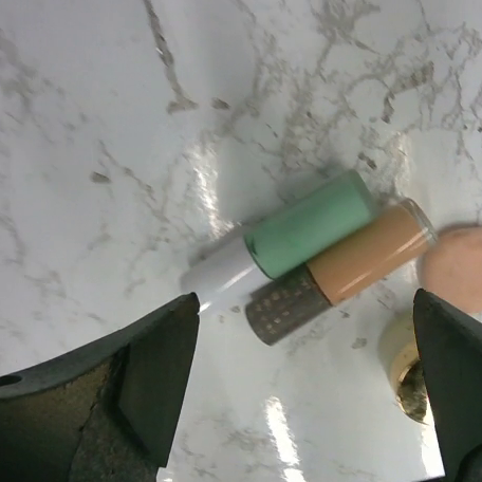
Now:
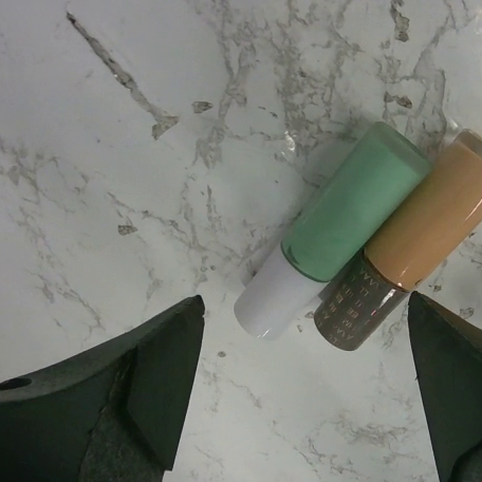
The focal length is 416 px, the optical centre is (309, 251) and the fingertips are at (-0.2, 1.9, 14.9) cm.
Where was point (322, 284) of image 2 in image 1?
[267, 280]
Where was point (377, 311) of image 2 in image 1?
[304, 315]
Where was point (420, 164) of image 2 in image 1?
[373, 209]
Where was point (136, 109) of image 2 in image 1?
[164, 83]
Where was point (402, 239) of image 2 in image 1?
[341, 262]
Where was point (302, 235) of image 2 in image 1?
[266, 233]
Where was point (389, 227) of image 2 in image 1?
[334, 251]
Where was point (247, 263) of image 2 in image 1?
[200, 247]
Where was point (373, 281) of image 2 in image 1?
[309, 289]
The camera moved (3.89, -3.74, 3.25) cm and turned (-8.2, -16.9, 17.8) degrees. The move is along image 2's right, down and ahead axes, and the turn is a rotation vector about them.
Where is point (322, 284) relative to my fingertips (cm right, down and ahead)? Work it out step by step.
Same point in image 1: (267, 280)
Lens distortion: small
Without the rotation = (267, 280) rotated by (8.2, 16.9, -17.8) degrees = (391, 213)
Shift in y = 213 - 284 = -71 px
Pixels from centre = 213 - 251 = -38 px
Depth = (focal length × move down - pixels from centre × move ahead) / shift = (416 × (-3.74) - (-38) × 3.25) / (-71) = (-1555.84 - (-123.5)) / (-71) = -1432.34 / (-71) = 20.2 cm
Right of the camera = (x - centre x) × depth / focal length = (322 - 309) × 20.2 / 416 = 0.6 cm
Down from the camera = (y - centre y) × depth / focal length = (284 - 251) × 20.2 / 416 = 1.6 cm
From the fingertips = (right, down, depth) - fingertips = (0.6, 1.6, 20.2) - (-0.2, 1.9, 14.9) = (0.8, -0.3, 5.3) cm
Between the fingers? no
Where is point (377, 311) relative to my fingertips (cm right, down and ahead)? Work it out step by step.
Same point in image 1: (304, 315)
Lens distortion: small
Without the rotation = (304, 315) rotated by (8.2, 16.9, -17.8) degrees = (439, 236)
Shift in y = 236 - 311 = -75 px
Pixels from centre = 236 - 251 = -15 px
Depth = (focal length × move down - pixels from centre × move ahead) / shift = (416 × (-3.74) - (-15) × 3.25) / (-75) = (-1555.84 - (-48.75)) / (-75) = -1507.09 / (-75) = 20.1 cm
Right of the camera = (x - centre x) × depth / focal length = (377 - 309) × 20.1 / 416 = 3.3 cm
Down from the camera = (y - centre y) × depth / focal length = (311 - 251) × 20.1 / 416 = 2.9 cm
From the fingertips = (right, down, depth) - fingertips = (3.3, 2.9, 20.1) - (-0.2, 1.9, 14.9) = (3.5, 1.0, 5.2) cm
Between the fingers? no
